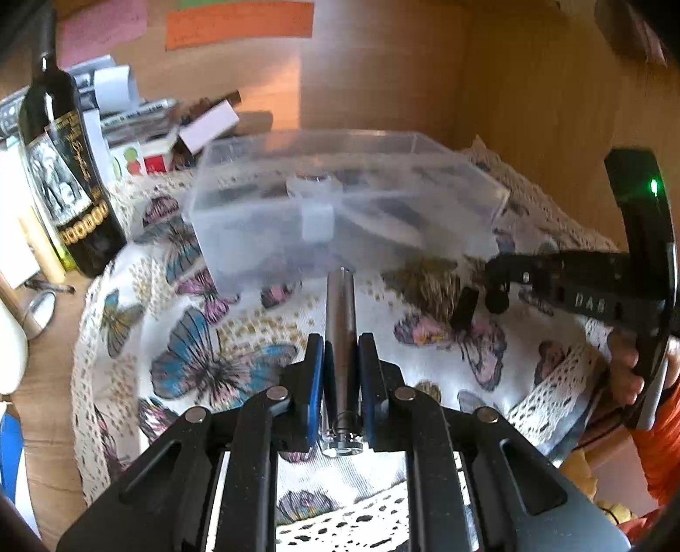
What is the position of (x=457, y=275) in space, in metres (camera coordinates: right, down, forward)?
(0.103, 0.000, 0.219)

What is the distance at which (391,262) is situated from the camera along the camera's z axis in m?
0.220

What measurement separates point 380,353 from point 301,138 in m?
0.235

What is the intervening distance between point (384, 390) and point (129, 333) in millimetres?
182

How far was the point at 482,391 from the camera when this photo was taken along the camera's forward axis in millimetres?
144

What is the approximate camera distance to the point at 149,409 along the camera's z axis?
11.4 cm

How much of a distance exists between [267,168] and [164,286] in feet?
0.651

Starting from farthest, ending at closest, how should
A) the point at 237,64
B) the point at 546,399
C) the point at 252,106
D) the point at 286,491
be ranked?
the point at 252,106, the point at 237,64, the point at 546,399, the point at 286,491

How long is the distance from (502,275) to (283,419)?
0.181 m

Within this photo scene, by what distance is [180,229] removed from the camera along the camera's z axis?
226mm

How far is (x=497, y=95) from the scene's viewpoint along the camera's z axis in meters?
0.333

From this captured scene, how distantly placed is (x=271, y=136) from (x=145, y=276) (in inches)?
7.44

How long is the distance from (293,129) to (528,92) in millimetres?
395

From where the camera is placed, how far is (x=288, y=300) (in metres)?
0.187

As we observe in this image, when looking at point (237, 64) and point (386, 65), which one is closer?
point (237, 64)

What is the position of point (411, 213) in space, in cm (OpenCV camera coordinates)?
(5.1, -4.5, 18.3)

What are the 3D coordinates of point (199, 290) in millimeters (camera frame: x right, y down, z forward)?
(-106, 11, 183)

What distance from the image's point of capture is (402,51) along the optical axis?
32.1 centimetres

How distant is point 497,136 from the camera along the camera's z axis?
14.62 inches

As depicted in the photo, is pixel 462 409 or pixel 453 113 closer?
pixel 462 409

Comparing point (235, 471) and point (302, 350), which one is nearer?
point (235, 471)

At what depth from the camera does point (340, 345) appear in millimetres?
116

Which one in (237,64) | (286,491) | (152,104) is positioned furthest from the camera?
(237,64)
